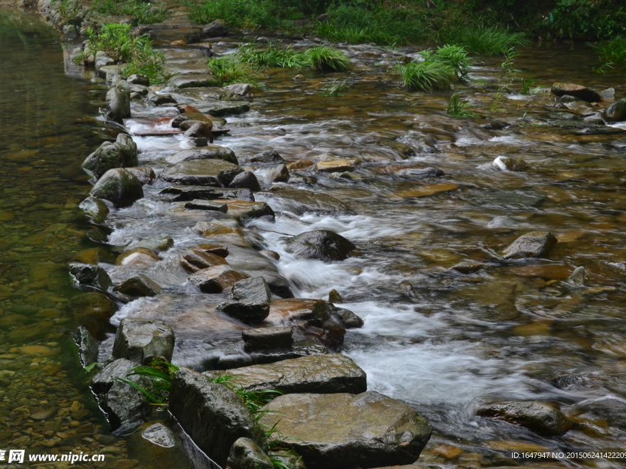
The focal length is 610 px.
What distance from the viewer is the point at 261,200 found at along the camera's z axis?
5741 mm

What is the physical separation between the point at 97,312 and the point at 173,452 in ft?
4.02

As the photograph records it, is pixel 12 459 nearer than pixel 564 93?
Yes

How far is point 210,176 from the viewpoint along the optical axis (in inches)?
231

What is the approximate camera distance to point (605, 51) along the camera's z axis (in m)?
12.5

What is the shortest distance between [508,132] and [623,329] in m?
4.96

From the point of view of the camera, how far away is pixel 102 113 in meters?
8.48

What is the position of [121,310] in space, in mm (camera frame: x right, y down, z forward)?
(-1113, 441, 3536)

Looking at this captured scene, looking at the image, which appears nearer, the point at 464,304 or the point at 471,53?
the point at 464,304

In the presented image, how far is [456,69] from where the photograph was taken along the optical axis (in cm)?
1102

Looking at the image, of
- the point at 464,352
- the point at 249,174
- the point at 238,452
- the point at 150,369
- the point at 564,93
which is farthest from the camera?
the point at 564,93

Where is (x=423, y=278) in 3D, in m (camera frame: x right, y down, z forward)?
(0.78, 0.31, 4.28)

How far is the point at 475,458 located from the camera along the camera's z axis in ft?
8.23

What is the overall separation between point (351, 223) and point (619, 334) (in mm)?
2423

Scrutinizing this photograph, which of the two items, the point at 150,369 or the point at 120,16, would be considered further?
the point at 120,16

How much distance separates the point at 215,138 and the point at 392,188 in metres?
2.81

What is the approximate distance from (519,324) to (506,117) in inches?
227

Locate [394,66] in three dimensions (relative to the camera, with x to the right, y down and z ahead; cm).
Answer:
(164, -335, 1215)

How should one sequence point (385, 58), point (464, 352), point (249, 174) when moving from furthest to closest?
point (385, 58), point (249, 174), point (464, 352)

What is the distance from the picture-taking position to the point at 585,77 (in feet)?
36.4

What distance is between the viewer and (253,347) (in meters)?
3.16

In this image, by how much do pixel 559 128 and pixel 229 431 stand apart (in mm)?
7239

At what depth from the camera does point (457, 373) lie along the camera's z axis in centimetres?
319
